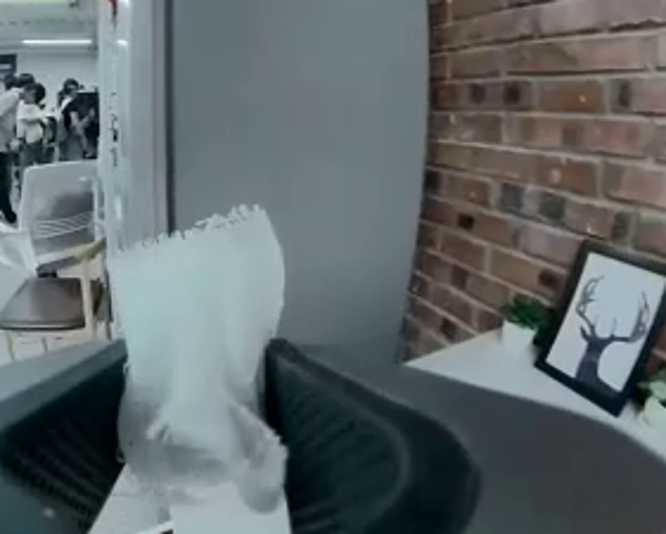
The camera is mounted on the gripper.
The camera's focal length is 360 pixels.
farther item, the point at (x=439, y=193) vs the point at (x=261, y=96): the point at (x=439, y=193)
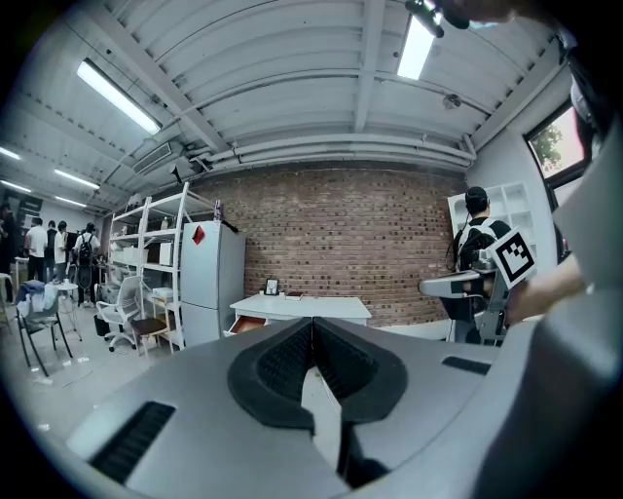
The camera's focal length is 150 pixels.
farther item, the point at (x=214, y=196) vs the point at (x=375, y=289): the point at (x=214, y=196)
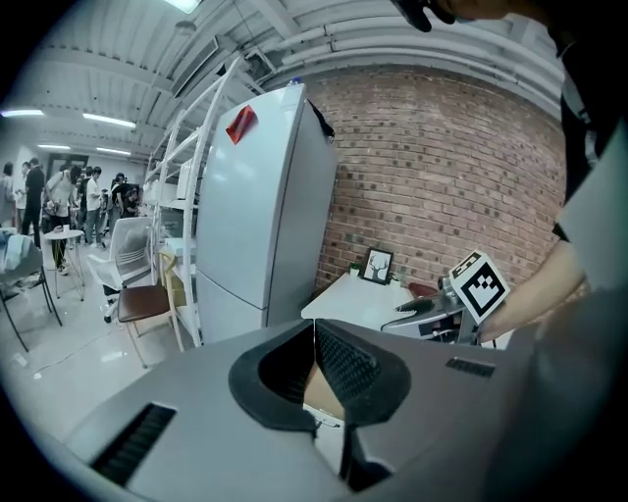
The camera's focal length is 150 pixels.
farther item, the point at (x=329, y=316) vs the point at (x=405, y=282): the point at (x=405, y=282)
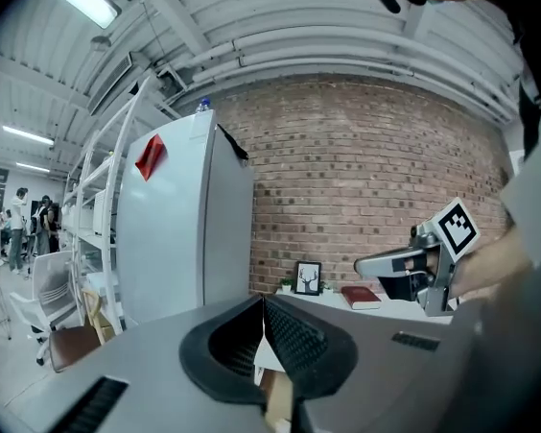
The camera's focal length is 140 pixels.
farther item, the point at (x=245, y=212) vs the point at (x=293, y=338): the point at (x=245, y=212)
